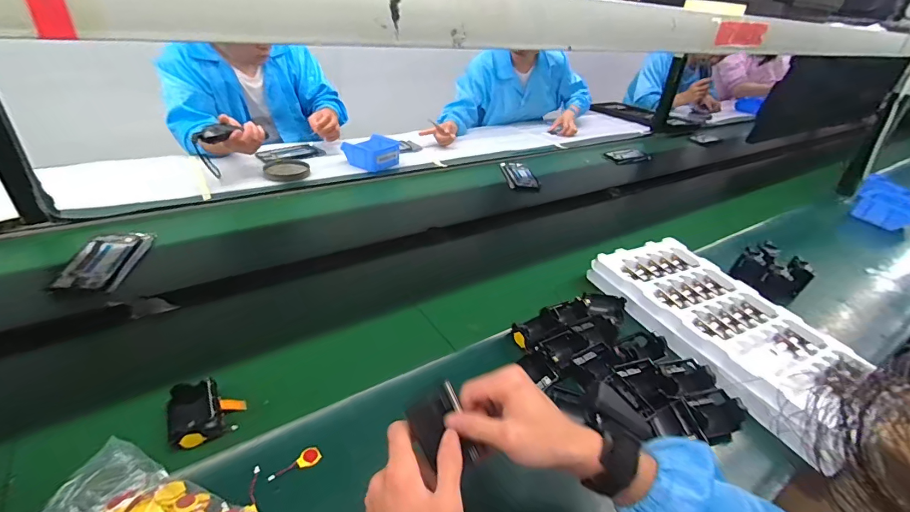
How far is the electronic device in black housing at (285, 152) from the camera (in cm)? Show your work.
Endpoints: (258, 159), (321, 148)
Real size: about 18.7 cm
Size in pixels = sqrt((321 - 258)^2 + (159 - 148)^2) = 64 px
Focal length: about 420 px
Distance = focal length * real size / size in pixels = 420 * 18.7 / 64 = 122.7 cm
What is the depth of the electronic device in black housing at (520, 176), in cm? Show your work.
Endpoints: (499, 164), (539, 188)
Real size: about 14.3 cm
Size in pixels = sqrt((539 - 499)^2 + (188 - 164)^2) = 47 px
Distance = focal length * real size / size in pixels = 420 * 14.3 / 47 = 127.8 cm
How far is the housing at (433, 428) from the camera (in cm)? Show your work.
Endpoints: (436, 386), (474, 463)
Real size: about 7.8 cm
Size in pixels = sqrt((474 - 436)^2 + (463 - 386)^2) = 86 px
Distance = focal length * real size / size in pixels = 420 * 7.8 / 86 = 38.1 cm
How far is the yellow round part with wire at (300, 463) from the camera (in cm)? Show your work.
Endpoints: (268, 482), (318, 447)
Real size: about 6.6 cm
Size in pixels = sqrt((318 - 268)^2 + (482 - 447)^2) = 61 px
Distance = focal length * real size / size in pixels = 420 * 6.6 / 61 = 45.4 cm
